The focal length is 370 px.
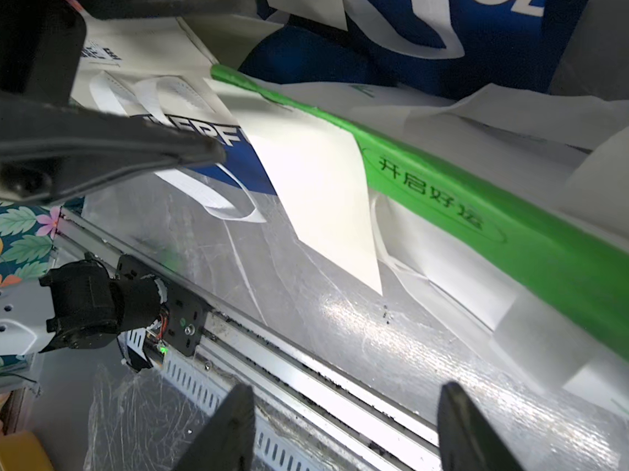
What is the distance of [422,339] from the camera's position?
36.0 cm

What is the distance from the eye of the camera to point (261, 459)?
0.451m

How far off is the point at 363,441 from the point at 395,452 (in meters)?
0.034

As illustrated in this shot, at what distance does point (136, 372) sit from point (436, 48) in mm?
576

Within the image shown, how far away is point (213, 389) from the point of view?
501 millimetres

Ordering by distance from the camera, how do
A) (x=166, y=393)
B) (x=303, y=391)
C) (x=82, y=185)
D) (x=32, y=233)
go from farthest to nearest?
(x=32, y=233)
(x=166, y=393)
(x=303, y=391)
(x=82, y=185)

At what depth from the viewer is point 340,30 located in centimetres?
28.5

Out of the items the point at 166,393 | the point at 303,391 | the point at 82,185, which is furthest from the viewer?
the point at 166,393

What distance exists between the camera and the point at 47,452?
0.714 m

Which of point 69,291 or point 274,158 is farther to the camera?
point 69,291

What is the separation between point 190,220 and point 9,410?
59.2 centimetres

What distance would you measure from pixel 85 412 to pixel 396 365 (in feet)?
1.807

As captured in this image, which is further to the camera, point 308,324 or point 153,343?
point 153,343

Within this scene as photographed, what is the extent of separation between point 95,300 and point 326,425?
11.87 inches

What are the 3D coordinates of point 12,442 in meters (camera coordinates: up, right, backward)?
(-0.315, -0.498, -0.684)

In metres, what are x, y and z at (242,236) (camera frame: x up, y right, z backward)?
(0.001, -0.090, -0.488)

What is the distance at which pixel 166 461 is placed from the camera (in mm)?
545

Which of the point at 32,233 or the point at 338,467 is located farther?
the point at 32,233

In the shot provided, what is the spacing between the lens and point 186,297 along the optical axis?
20.69 inches

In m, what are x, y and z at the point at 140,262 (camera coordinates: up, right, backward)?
(-0.034, -0.261, -0.581)

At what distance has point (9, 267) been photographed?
2.293ft

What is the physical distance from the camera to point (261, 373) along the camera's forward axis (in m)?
0.465

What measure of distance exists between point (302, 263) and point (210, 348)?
17.7 cm
